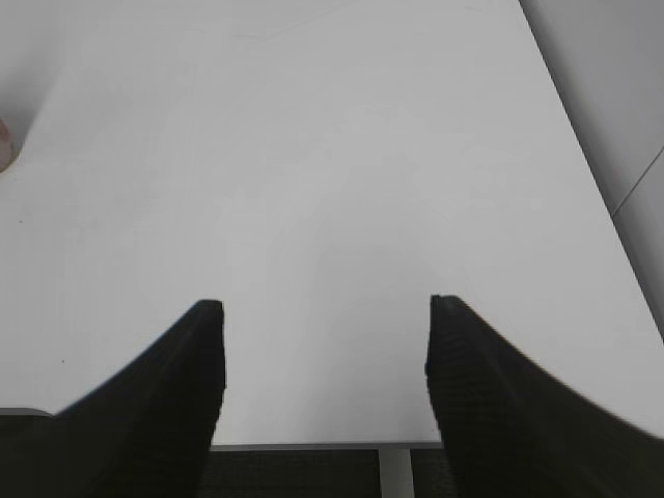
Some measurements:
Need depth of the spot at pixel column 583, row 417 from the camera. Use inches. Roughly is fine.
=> 3 inches
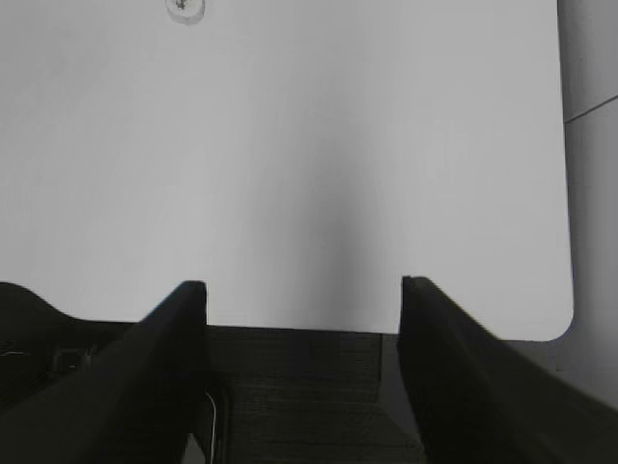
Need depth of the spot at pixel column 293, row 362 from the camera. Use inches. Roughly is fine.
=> 38 inches
